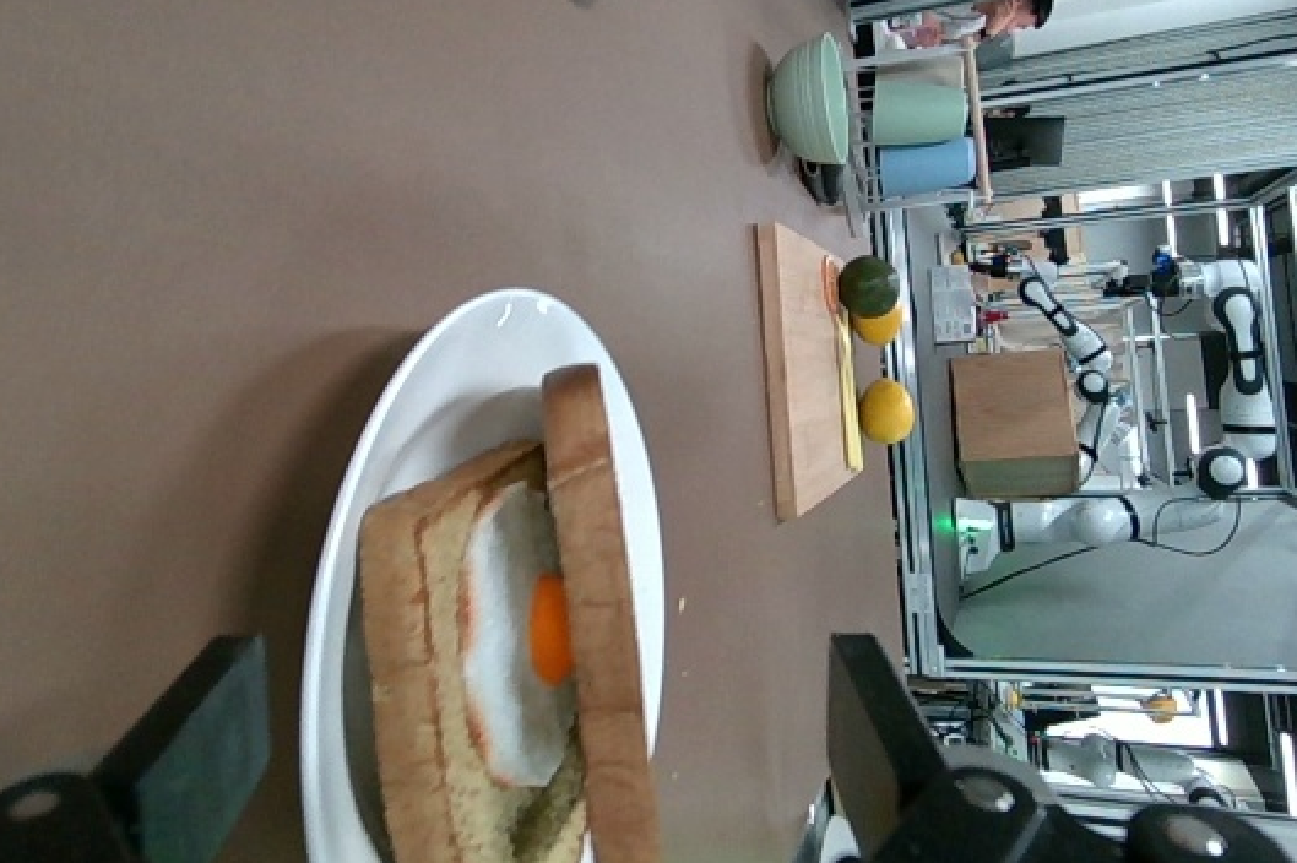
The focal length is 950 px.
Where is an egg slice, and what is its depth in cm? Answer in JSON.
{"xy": [511, 592], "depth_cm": 28.5}
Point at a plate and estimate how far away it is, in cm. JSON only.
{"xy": [462, 395], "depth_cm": 31.0}
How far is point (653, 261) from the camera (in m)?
0.54
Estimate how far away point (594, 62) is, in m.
0.49
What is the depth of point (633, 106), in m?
0.54
